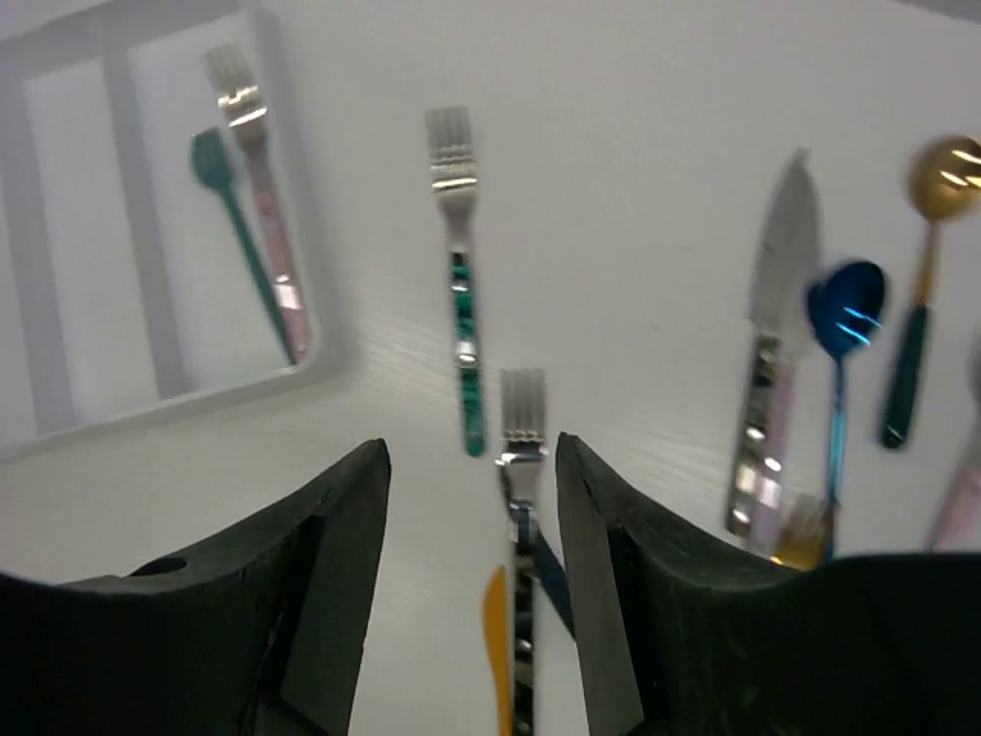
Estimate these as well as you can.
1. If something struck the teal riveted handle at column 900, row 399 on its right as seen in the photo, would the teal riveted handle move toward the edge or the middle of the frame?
the middle
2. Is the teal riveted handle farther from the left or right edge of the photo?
left
